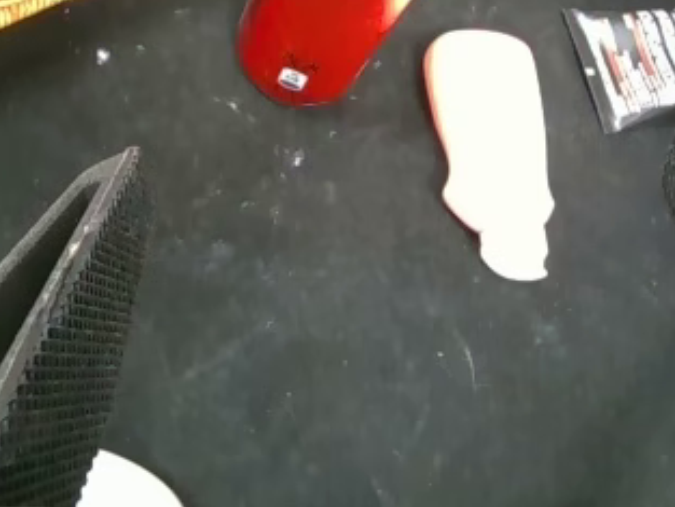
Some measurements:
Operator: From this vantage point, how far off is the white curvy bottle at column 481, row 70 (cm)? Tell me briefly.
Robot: Roughly 32.1 centimeters from the viewpoint.
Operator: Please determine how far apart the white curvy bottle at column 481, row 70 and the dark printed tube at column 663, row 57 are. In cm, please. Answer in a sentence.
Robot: I get 12.6 centimeters.
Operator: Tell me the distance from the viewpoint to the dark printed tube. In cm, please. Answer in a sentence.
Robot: I'd say 37.9 centimeters.
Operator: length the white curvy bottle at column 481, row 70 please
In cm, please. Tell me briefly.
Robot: Best guess, 11.7 centimeters.
